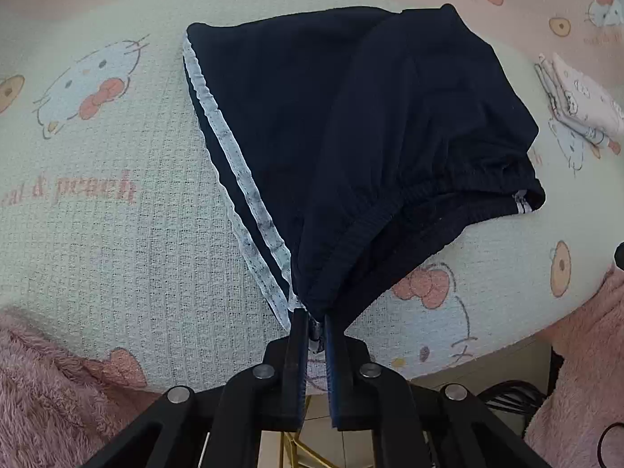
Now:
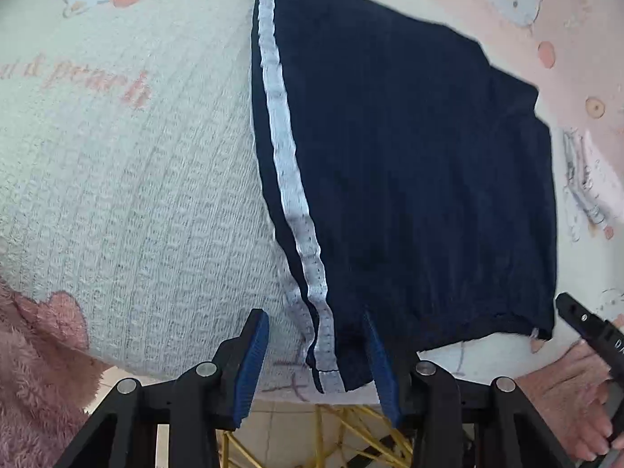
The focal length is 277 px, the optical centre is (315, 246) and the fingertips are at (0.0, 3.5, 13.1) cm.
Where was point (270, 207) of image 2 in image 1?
[244, 220]
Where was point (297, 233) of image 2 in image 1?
[265, 234]
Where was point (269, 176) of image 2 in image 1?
[237, 197]
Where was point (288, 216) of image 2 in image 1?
[258, 222]
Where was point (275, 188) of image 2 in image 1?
[244, 204]
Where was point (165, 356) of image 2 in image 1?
[203, 376]
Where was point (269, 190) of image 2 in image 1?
[240, 207]
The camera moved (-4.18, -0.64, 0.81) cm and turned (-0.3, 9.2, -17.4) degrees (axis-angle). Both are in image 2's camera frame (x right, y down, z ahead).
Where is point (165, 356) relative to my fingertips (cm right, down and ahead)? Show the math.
Same point in image 1: (203, 376)
Lens distortion: too large to triangulate
Depth ~ 11.5 cm
Right of the camera ~ -7.4 cm
Down from the camera ~ 5.5 cm
From the fingertips = (right, down, depth) - fingertips = (-7.4, 5.5, 11.5) - (0.0, 3.5, 13.1) = (-7.4, 2.0, -1.6) cm
Would the fingertips close on that exact spot? no
